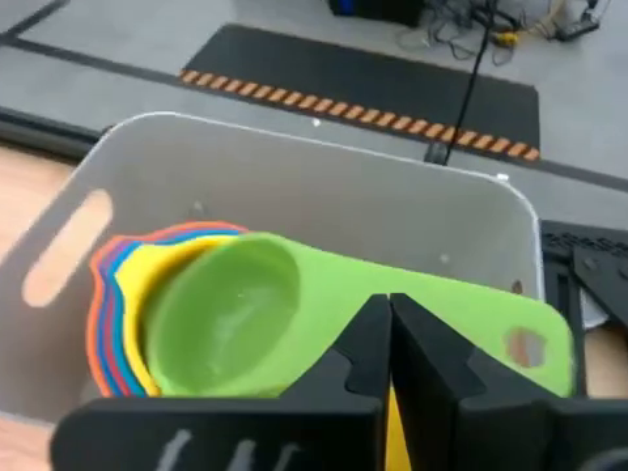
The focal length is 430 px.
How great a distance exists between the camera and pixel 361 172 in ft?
0.651

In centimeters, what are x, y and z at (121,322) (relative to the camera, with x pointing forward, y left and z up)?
(15.5, 6.8, -3.1)

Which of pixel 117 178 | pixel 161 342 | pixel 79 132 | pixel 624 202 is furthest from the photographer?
pixel 624 202

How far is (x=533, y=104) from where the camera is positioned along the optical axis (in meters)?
1.771

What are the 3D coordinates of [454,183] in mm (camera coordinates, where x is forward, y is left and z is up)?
(189, -64, 24)

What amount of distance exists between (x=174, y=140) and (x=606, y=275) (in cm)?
24.1

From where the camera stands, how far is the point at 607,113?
177.8 centimetres

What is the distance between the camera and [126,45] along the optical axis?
1.845 m

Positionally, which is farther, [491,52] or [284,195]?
[491,52]

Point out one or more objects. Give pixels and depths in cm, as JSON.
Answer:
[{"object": "basket", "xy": [318, 172], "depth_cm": 20.4}, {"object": "green cup", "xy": [228, 314], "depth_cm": 15.5}]

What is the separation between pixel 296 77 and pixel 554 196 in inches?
43.36

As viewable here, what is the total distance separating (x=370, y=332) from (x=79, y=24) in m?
2.331

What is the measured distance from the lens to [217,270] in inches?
6.13

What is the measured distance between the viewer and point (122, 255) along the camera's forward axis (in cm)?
16.8

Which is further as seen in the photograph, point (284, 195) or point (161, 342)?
point (284, 195)

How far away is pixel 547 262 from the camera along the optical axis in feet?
0.774

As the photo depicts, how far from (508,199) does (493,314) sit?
0.069 metres

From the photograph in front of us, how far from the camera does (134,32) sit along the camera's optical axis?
1.912 metres
